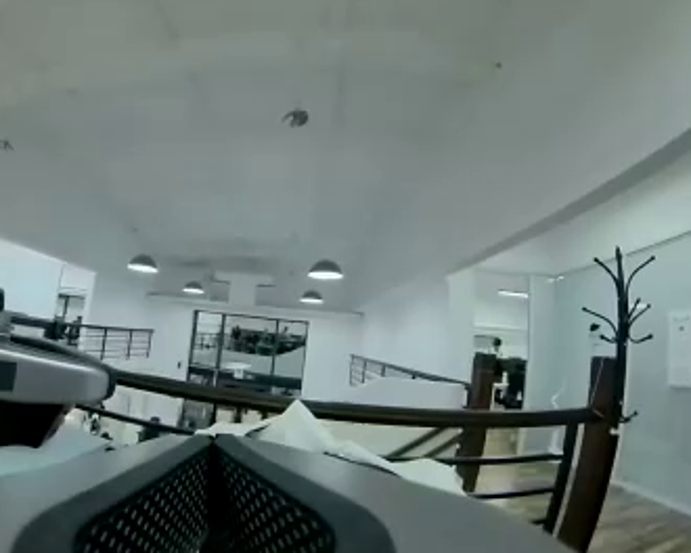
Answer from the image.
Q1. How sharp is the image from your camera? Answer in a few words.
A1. Somewhat blurry and low-resolution.

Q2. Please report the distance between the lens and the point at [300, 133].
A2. Around 3.42 m.

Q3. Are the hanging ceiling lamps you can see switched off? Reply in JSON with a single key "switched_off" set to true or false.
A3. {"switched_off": false}

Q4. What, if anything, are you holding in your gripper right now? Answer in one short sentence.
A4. I can't see anything held in my gripper.

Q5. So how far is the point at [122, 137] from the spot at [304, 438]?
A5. Best guess: 4.04 m.

